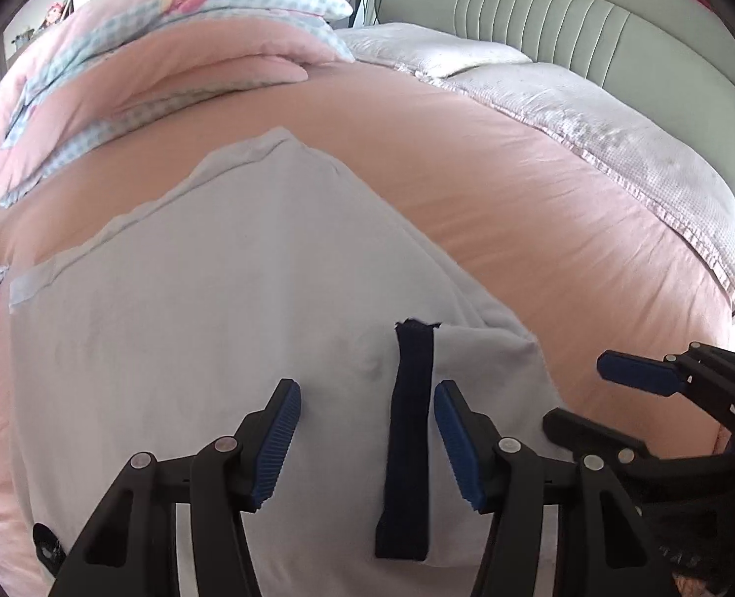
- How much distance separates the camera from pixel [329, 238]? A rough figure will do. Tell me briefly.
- Its depth is about 19 cm.
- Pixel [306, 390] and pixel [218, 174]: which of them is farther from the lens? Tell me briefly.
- The more distant is pixel [218, 174].
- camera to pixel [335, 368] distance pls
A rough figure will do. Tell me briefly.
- The camera is 14 cm from pixel [335, 368].
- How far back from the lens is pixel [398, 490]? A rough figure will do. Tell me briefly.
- I'd estimate 10 cm.
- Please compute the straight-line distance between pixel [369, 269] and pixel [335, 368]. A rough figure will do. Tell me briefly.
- Roughly 6 cm in a straight line.
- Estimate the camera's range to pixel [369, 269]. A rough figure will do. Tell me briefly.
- Somewhere near 17 cm.
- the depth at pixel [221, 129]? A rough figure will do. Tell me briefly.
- It's about 33 cm away.
